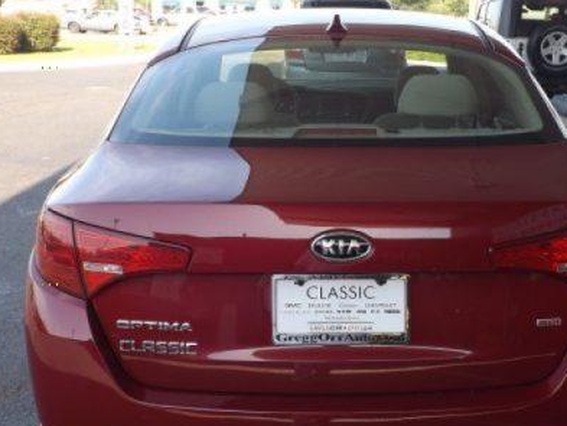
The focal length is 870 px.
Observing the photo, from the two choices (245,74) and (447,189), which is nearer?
(447,189)

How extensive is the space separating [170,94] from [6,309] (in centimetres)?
238

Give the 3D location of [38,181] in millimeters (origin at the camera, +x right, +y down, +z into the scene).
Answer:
(-2284, -297, 8291)

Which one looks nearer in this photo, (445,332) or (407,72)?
(445,332)

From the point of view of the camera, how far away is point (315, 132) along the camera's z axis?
2.64 m

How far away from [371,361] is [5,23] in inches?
1159

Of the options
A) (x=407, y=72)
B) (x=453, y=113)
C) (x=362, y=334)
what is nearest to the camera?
(x=362, y=334)

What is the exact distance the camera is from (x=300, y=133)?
264 centimetres

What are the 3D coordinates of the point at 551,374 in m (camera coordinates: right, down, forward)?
(0.68, 0.41, 2.19)

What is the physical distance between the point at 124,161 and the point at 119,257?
0.39 metres

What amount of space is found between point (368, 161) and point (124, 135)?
2.59ft

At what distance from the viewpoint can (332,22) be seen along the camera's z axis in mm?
3257

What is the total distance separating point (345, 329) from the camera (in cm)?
213

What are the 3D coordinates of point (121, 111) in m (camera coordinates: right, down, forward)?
(-0.53, -0.33, 2.90)

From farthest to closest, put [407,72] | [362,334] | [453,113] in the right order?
[407,72] > [453,113] > [362,334]

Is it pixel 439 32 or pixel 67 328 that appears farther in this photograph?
pixel 439 32

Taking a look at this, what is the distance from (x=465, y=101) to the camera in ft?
9.42

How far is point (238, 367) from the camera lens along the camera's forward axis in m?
2.16

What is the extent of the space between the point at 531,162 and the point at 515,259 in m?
0.39

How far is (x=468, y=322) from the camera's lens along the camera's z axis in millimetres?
2145

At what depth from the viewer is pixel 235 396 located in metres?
2.16

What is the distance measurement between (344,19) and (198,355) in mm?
1678

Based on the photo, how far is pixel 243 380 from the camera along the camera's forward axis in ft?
7.09
